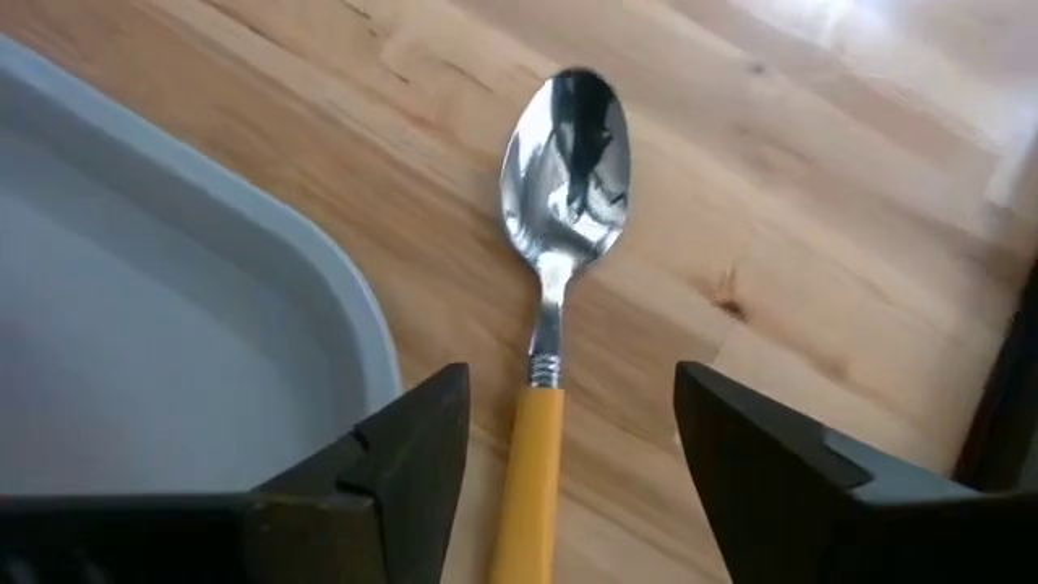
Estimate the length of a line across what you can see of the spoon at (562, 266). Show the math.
Real span ~ 13.2 cm
Opposite edges: (557, 505), (567, 70)
Span in the image = sqrt((567 - 557)**2 + (505 - 70)**2) = 435 px
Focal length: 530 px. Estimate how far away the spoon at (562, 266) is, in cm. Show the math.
Depth = focal length * real span / span in the image = 530 * 13.2 / 435 = 16.1 cm
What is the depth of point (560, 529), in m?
0.158
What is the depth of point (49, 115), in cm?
15.9
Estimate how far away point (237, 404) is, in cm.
15.6
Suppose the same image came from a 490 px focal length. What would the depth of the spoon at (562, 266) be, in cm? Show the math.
Depth = focal length * real span / span in the image = 490 * 13.2 / 435 = 14.9 cm
